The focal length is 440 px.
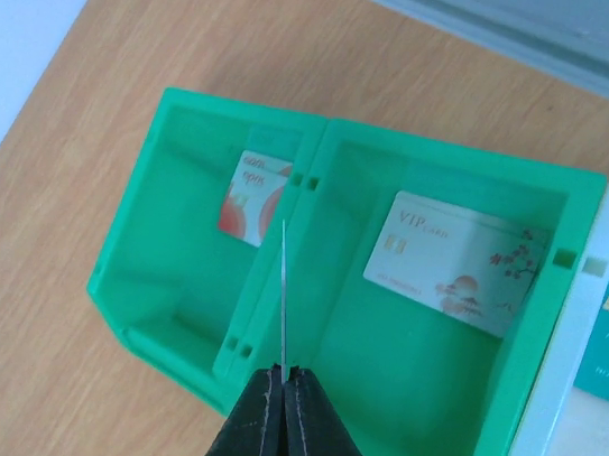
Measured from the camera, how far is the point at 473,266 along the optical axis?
0.818 ft

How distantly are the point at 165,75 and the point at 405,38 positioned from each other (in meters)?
0.215

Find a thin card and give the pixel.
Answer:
(284,295)

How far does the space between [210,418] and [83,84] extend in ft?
1.167

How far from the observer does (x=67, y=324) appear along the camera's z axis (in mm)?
381

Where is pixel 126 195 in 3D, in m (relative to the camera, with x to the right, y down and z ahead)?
(-0.113, -0.021, 0.275)

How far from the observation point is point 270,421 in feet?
0.231

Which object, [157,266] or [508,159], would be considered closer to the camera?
[508,159]

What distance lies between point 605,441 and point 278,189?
0.754 ft

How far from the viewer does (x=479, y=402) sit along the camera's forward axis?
238 millimetres

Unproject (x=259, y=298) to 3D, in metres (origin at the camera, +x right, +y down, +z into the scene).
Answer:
(-0.022, 0.035, 0.216)

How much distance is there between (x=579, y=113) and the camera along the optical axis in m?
0.251

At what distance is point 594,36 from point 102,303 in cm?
34.6

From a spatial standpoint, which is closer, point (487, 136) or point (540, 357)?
point (540, 357)

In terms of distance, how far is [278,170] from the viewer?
31.9cm

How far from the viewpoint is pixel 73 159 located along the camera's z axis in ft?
1.399

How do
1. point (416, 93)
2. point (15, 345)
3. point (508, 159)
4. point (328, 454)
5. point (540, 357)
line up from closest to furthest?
point (328, 454), point (540, 357), point (508, 159), point (416, 93), point (15, 345)

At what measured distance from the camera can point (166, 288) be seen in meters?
0.317
